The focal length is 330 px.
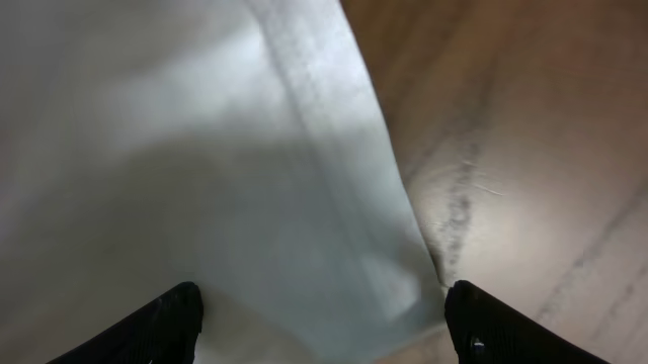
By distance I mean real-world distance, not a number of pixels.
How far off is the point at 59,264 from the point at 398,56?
109 mm

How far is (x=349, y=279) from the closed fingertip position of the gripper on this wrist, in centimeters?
1.0

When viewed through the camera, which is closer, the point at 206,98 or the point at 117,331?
the point at 117,331

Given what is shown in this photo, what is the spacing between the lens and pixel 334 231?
94 mm

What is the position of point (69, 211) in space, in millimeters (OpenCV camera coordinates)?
(-70, 8, 88)

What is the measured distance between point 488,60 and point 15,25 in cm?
11.9

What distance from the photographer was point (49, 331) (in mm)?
94

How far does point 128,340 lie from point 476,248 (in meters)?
0.091

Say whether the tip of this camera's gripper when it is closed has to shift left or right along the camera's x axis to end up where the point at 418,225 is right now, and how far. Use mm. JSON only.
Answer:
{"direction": "right", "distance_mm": 28}

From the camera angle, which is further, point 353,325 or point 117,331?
point 353,325

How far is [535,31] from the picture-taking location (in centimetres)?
8.7

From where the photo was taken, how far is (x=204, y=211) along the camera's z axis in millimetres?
91

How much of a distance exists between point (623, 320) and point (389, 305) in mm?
79

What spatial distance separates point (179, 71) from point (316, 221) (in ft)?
0.175

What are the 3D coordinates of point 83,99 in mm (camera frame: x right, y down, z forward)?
(-62, -21, 83)

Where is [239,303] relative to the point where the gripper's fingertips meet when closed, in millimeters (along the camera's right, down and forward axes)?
(-25, 2, 2)

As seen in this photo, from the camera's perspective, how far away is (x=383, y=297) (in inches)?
3.93

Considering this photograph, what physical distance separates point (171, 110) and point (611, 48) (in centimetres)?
12.0

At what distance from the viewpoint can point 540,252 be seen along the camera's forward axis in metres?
0.100

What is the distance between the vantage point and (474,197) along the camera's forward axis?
9.5cm

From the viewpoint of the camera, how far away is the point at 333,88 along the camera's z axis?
3.41 inches

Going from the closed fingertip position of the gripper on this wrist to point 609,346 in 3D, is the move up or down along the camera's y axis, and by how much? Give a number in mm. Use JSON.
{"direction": "down", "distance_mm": 21}

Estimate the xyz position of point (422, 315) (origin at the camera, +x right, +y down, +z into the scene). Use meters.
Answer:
(0.030, 0.042, 0.102)

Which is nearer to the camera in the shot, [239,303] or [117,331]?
[117,331]

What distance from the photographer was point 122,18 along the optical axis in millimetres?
80
